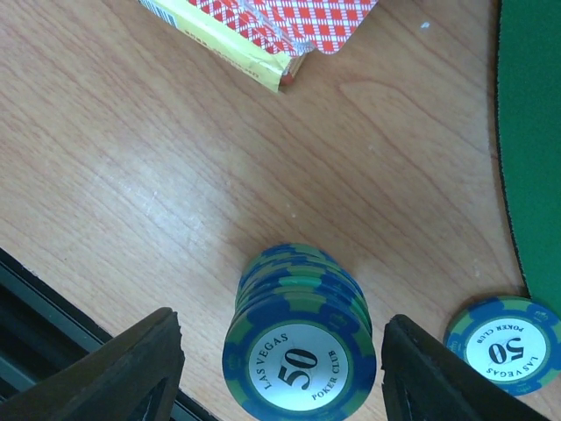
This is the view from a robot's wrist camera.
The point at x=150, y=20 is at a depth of 10.6 centimeters.
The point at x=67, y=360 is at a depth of 14.3 centimeters.
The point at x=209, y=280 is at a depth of 12.5 centimeters.
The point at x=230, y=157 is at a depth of 11.4 centimeters.
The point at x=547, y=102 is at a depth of 10.3 centimeters.
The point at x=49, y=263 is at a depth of 12.7 centimeters.
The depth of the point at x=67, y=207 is 12.2 centimeters.
